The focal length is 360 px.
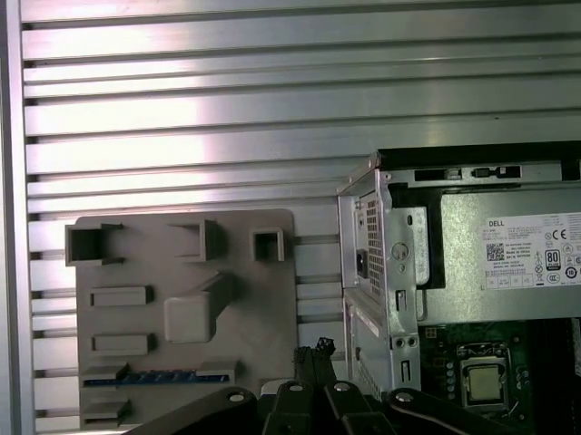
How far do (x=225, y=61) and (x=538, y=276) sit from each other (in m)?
0.334

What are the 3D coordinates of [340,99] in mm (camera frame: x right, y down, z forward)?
(53, -127, 371)

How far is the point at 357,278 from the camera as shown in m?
0.346

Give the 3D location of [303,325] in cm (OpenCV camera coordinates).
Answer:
(1.5, 10.5, 36.3)

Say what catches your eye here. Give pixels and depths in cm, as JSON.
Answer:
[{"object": "grey fixture plate", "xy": [186, 300], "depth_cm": 21.9}]

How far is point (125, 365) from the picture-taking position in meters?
0.350

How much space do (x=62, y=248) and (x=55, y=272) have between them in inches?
0.98

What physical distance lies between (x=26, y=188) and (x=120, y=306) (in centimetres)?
15.8

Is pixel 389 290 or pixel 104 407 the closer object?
pixel 389 290

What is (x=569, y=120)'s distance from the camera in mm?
373

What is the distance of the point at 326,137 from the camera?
1.213 feet

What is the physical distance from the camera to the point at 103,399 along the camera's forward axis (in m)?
0.350

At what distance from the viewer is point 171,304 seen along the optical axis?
21.9 cm

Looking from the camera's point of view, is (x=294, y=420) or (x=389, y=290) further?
(x=389, y=290)

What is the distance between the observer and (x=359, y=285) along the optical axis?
1.113 ft

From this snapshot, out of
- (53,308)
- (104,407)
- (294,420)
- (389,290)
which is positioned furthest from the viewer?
(53,308)

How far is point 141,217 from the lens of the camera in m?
0.360

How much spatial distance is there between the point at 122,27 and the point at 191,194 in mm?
190
